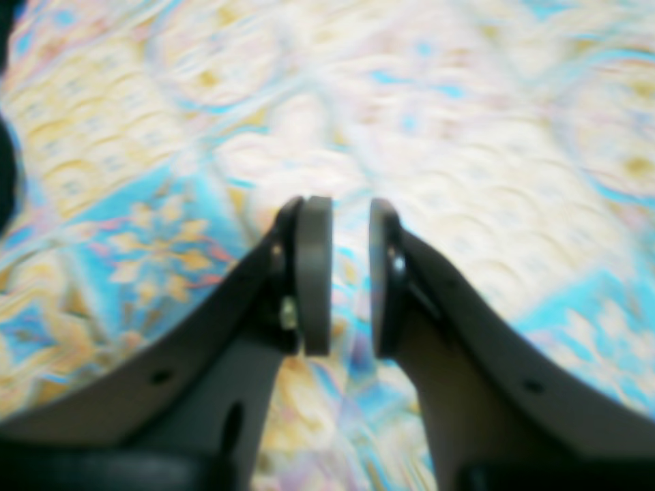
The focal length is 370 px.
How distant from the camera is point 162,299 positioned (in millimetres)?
211

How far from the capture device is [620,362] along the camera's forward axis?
18.3 centimetres

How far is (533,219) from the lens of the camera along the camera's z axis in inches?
7.71

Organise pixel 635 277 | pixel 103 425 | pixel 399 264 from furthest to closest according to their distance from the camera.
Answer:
pixel 635 277, pixel 399 264, pixel 103 425

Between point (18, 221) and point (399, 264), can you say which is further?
point (18, 221)

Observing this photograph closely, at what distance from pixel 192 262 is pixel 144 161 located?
67 mm

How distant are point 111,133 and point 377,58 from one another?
163mm

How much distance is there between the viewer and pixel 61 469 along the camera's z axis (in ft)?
0.133

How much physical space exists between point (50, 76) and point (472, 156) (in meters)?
0.258

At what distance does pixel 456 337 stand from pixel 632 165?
0.200m

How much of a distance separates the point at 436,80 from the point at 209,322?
0.195 meters

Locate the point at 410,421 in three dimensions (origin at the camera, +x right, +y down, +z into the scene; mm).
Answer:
(43, 91, 191)

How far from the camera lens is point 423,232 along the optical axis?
0.660ft

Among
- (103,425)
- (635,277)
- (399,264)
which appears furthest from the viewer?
(635,277)

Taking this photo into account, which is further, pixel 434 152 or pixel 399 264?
pixel 434 152

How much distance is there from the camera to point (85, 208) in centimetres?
22.3

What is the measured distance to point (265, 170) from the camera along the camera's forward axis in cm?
21.4

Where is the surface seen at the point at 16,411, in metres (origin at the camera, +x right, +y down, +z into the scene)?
(-0.171, 0.092, 0.211)

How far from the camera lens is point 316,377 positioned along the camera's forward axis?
0.198 metres

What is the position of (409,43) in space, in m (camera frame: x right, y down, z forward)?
(0.048, -0.118, 0.215)

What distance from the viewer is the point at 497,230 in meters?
0.197

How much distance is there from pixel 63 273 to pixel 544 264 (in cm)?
26.6
